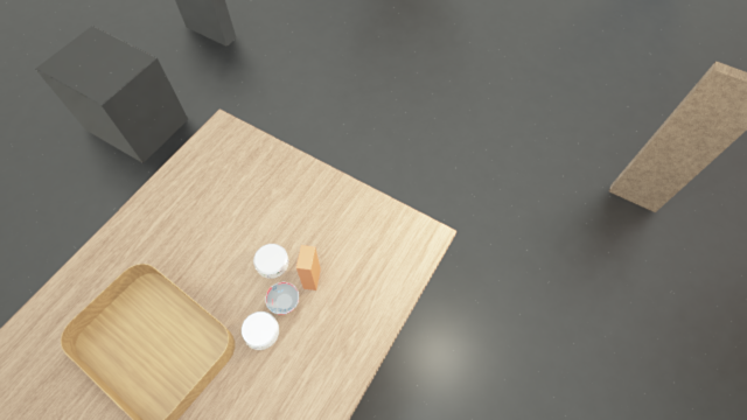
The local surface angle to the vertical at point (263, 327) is 90 deg.
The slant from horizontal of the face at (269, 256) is 0 deg.
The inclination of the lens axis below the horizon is 61 deg.
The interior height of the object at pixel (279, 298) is 3 centimetres.
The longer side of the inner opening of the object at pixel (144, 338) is 33 centimetres.
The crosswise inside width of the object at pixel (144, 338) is 25 centimetres.
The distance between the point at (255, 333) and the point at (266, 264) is 17 centimetres.
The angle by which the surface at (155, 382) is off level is 0 deg.
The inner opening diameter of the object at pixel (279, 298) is 8 centimetres.
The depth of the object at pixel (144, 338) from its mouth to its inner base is 6 centimetres.
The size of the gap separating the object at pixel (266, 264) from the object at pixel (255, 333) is 9 centimetres.
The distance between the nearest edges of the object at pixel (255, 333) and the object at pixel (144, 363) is 2 centimetres.
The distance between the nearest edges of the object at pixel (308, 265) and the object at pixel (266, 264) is 5 centimetres.
